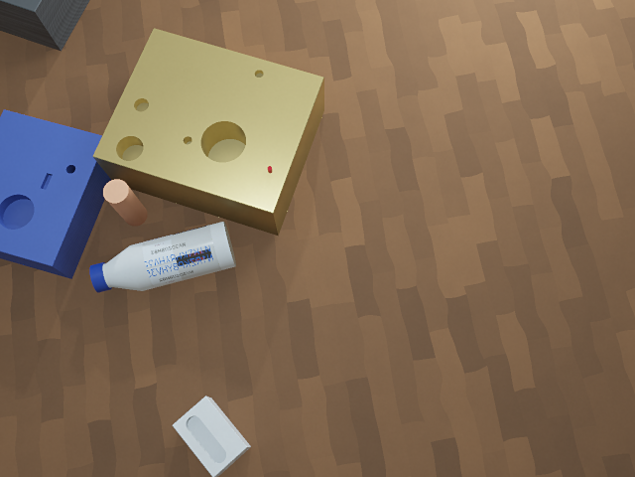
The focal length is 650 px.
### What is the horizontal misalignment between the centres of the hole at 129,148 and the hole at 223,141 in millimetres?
98

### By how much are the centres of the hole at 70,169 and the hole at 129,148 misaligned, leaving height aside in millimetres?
69

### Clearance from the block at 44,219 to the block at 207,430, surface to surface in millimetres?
201

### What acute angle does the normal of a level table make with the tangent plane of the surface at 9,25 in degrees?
0

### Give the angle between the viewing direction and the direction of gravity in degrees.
17

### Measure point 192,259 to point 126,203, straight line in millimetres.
90

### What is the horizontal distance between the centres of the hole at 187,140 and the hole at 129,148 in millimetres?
61

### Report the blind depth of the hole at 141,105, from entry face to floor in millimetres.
9

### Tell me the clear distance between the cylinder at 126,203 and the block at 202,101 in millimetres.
14

